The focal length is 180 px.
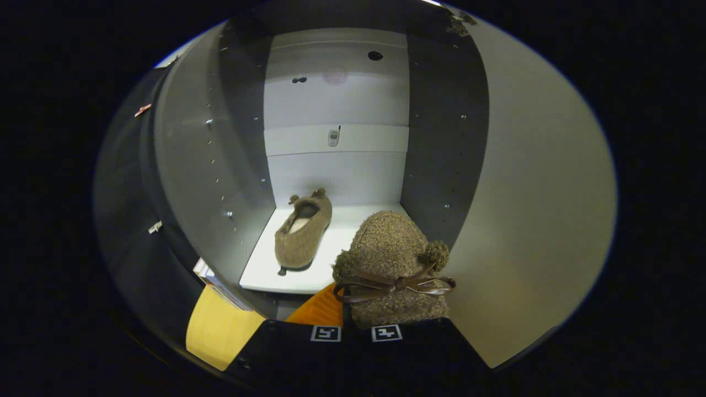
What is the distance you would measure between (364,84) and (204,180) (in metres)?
0.374

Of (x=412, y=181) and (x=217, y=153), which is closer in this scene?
(x=217, y=153)

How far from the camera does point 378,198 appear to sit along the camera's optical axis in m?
0.476

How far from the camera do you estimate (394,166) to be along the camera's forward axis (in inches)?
16.86

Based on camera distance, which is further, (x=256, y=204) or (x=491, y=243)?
(x=256, y=204)

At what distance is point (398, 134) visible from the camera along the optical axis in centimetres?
38.4

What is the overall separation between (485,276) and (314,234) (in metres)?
0.260

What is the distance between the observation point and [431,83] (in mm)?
237

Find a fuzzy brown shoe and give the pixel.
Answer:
(392, 264)

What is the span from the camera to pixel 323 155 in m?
0.398

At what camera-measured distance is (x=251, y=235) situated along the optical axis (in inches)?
12.04

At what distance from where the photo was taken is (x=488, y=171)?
0.159 m

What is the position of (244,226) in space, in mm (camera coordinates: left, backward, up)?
(205, -282, -43)

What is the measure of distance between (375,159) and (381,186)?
0.280ft

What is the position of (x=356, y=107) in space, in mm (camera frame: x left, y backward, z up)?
(2, -345, 248)

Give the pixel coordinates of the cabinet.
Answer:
(447,138)

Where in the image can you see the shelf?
(340,245)

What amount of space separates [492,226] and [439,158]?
166 mm

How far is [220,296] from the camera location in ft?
1.181

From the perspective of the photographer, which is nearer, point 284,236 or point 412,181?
point 284,236
